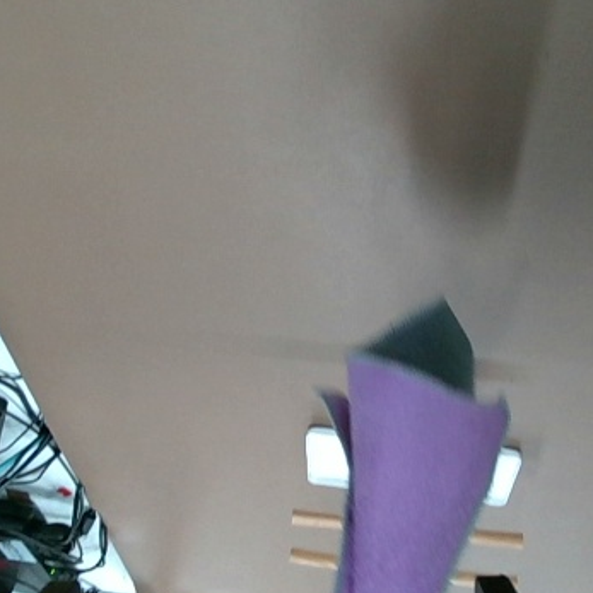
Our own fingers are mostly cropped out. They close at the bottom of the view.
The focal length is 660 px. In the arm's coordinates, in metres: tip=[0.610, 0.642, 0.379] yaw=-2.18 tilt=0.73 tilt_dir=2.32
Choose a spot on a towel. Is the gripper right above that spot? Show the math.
Towel: pixel (410, 530)
Where the gripper would land: (406, 11)
Gap right in the picture ~ 0.034 m
Gap up in the picture ~ -0.077 m
Picture right, in the arm's axes = (cos(yaw), sin(yaw)) = (cos(-2.18), sin(-2.18)) = (-0.572, -0.820)
Picture up, in the arm's axes = (-sin(yaw), cos(yaw)) = (0.820, -0.572)
Move = gap right * picture right + gap up * picture up = 0.034 * (-0.572, -0.820) + (-0.077) * (0.820, -0.572) = (-0.083, 0.016) m
Goal = tip + move = (0.610, 0.642) + (-0.083, 0.016) = (0.527, 0.658) m
Distance to move = sqrt((-0.083)**2 + 0.016**2) = 0.085 m
Lined up (within 0.02 m)? 0.085 >= 0.02, so no
